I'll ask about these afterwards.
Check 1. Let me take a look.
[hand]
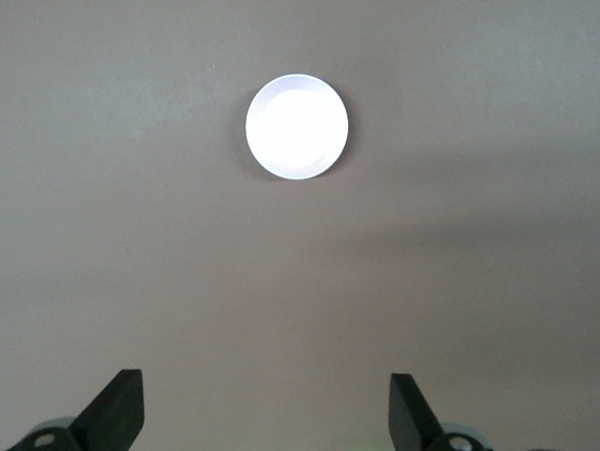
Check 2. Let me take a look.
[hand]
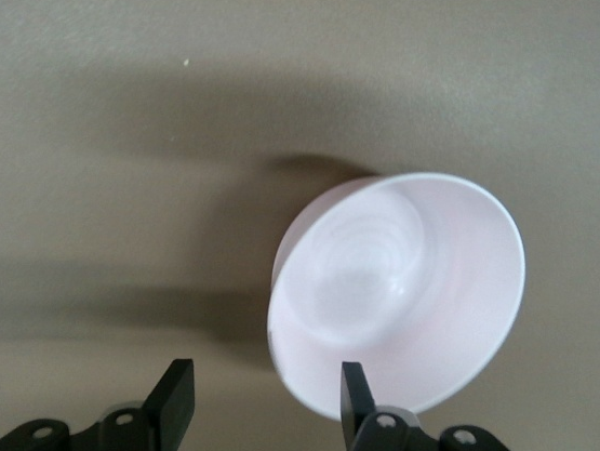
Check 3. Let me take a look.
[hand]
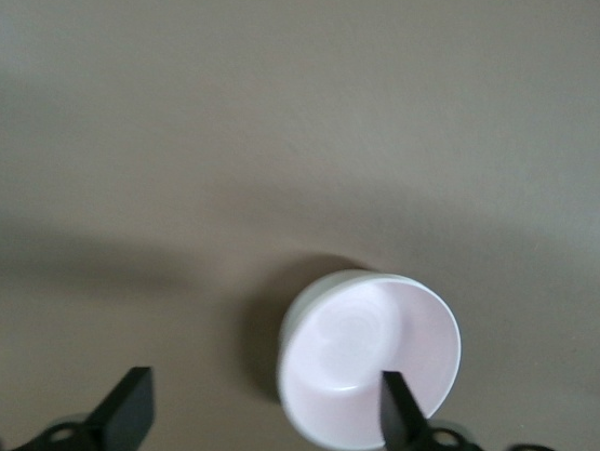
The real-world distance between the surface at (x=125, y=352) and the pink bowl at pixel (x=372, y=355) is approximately 16.6 centimetres.
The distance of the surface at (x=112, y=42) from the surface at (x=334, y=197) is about 16.0 centimetres.
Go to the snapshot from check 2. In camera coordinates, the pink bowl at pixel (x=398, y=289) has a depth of 21.6 centimetres.
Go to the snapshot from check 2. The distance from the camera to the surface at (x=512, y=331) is 26.3 centimetres.
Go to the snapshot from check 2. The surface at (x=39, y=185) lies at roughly 16.7 centimetres from the camera.
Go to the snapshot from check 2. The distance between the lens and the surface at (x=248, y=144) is 18.5 centimetres.
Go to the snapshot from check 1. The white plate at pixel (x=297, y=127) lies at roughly 52.8 centimetres from the camera.
